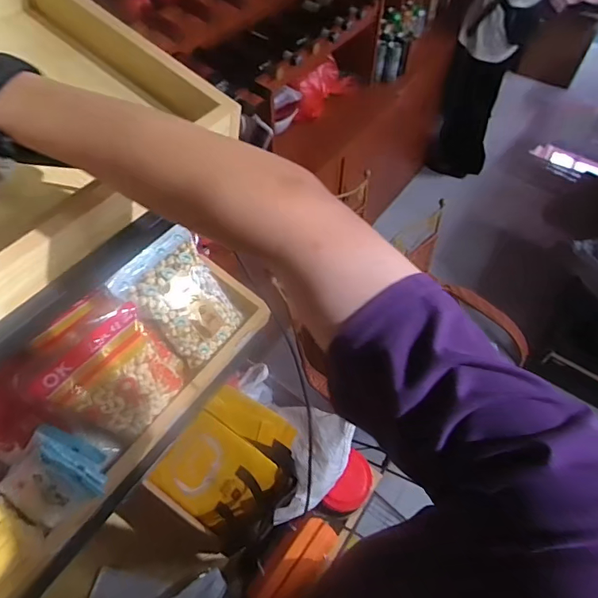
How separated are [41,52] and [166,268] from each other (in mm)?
300

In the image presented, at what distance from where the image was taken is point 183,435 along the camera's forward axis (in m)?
0.860

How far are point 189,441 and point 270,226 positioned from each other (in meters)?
0.694

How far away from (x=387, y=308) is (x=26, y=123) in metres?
0.267

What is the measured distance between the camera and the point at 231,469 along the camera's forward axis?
83.1 cm

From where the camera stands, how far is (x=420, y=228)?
4.385 ft

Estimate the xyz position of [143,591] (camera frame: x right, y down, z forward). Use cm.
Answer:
(-31.4, 58.9, 89.3)

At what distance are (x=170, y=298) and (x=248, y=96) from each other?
0.746 metres

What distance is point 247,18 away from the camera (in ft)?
4.217

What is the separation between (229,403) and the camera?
2.787 feet

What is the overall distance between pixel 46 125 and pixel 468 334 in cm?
30.4

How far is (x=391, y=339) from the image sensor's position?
0.259m

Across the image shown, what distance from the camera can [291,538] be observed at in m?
0.880

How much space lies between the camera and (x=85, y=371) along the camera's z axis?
0.569 m

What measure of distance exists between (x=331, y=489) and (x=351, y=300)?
2.152 ft

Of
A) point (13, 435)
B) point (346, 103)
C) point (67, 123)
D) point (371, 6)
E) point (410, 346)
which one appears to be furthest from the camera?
point (346, 103)

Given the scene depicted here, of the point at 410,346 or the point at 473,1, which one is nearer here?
the point at 410,346

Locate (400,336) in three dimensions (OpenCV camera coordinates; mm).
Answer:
(60, 22, 259)

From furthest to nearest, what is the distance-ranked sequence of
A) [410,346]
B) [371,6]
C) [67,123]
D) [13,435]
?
[371,6]
[13,435]
[67,123]
[410,346]

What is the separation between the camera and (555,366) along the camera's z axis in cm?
158.3

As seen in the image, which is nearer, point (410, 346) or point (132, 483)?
point (410, 346)

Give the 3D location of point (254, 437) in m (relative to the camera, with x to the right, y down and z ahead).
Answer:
(-0.084, 0.258, 0.828)

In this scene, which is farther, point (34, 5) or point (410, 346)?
point (34, 5)
